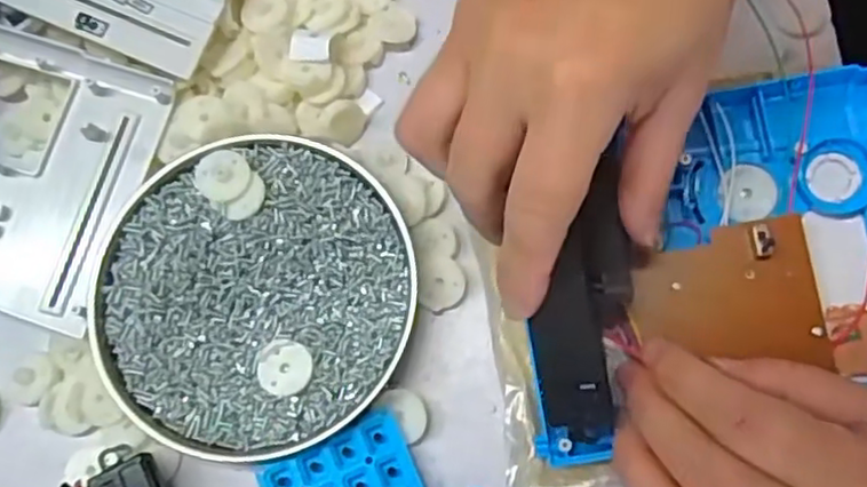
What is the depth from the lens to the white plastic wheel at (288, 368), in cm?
31.5
